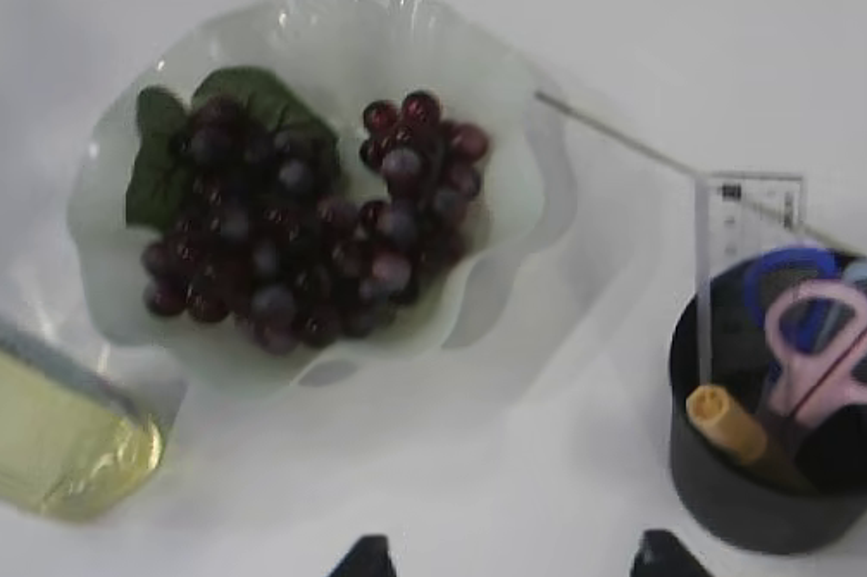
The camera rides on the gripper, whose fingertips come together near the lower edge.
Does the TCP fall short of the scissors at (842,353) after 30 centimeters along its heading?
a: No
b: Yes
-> a: No
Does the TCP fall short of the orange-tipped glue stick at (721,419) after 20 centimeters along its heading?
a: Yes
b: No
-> b: No
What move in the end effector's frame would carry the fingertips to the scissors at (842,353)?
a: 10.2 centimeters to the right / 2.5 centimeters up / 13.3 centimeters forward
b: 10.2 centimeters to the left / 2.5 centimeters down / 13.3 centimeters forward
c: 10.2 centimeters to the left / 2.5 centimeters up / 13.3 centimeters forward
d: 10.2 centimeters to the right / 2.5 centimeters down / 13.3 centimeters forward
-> d: 10.2 centimeters to the right / 2.5 centimeters down / 13.3 centimeters forward
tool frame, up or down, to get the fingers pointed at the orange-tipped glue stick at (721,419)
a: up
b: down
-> b: down
